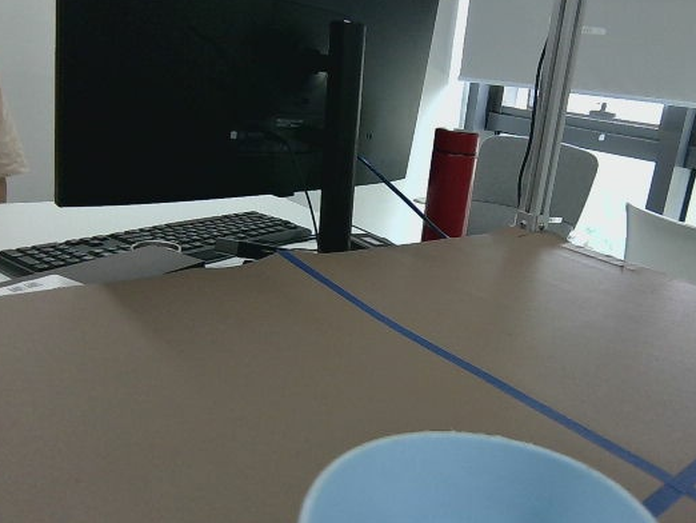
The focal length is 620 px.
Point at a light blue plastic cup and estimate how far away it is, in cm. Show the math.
Location: (424, 504)
Edges: (303, 505), (640, 505)
Size in the image = 640 - 303 = 337 px
Physical size ~ 9.2 cm
Depth = focal length * physical size / size in the image = 620 * 9.2 / 337 = 16.9 cm
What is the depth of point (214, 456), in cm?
29.9
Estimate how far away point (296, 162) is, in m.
0.753
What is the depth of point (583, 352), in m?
0.476
